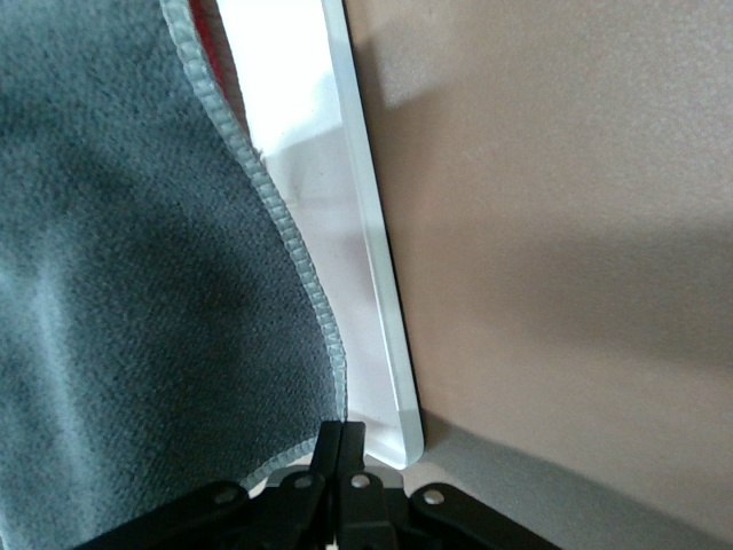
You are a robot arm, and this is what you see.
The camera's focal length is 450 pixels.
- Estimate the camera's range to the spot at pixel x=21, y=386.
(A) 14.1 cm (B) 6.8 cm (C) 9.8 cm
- (A) 14.1 cm
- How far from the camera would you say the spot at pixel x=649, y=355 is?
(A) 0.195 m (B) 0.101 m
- (B) 0.101 m
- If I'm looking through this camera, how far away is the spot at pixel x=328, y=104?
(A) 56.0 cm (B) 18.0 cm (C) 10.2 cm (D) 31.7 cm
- (B) 18.0 cm
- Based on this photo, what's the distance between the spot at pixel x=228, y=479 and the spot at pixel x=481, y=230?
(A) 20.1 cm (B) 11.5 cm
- (B) 11.5 cm
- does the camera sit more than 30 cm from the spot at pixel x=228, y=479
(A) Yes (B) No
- (B) No
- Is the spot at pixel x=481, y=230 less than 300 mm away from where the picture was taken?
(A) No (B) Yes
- (B) Yes
